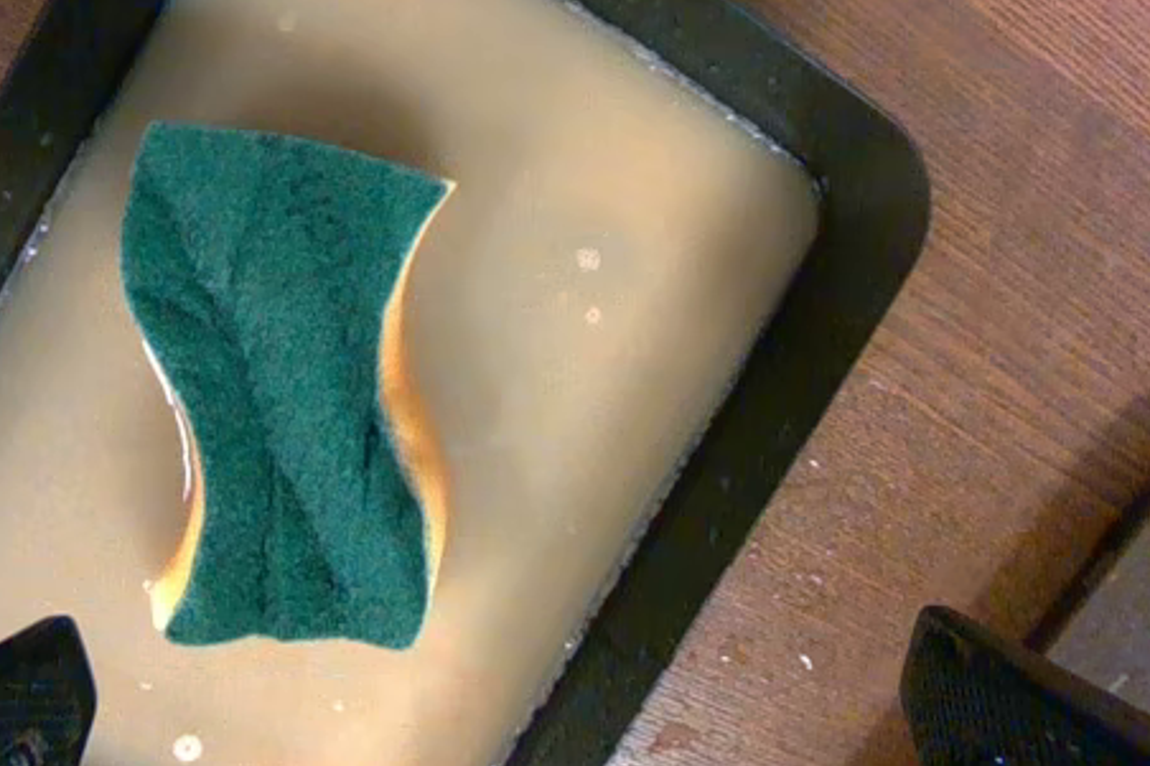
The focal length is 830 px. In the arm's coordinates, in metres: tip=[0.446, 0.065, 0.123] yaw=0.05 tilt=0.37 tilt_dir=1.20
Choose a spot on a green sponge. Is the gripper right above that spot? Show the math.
Green sponge: at (286, 390)
Spot straight below the gripper: (430, 454)
Error right in the image ≈ -0.033 m
Error up in the image ≈ 0.018 m
Image right, in the arm's axes = (cos(yaw), sin(yaw)) = (cos(0.05), sin(0.05)) = (0.999, 0.050)
Image up, in the arm's axes = (-sin(yaw), cos(yaw)) = (-0.050, 0.999)
Move = error right × image right + error up × image up = -0.033 × (0.999, 0.050) + 0.018 × (-0.050, 0.999) = (-0.034, 0.016) m
Target = tip + move = (0.446, 0.065) + (-0.034, 0.016) = (0.412, 0.081) m
Length of the move = √((-0.034)² + 0.016²) = 0.038 m
Lined up (within 0.02 m)? 0.038 ≥ 0.02, so no
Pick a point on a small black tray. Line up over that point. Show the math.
Small black tray: at (810, 342)
Spot straight below the gripper: (430, 454)
Error right in the image ≈ 0.097 m
Error up in the image ≈ 0.027 m
Image right, in the arm's axes = (cos(yaw), sin(yaw)) = (cos(0.05), sin(0.05)) = (0.999, 0.050)
Image up, in the arm's axes = (-sin(yaw), cos(yaw)) = (-0.050, 0.999)
Move = error right × image right + error up × image up = 0.097 × (0.999, 0.050) + 0.027 × (-0.050, 0.999) = (0.096, 0.032) m
Target = tip + move = (0.446, 0.065) + (0.096, 0.032) = (0.542, 0.097) m
Length of the move = √(0.096² + 0.032²) = 0.101 m
Lined up to begin with (within 0.02 m)? 0.101 ≥ 0.02, so no
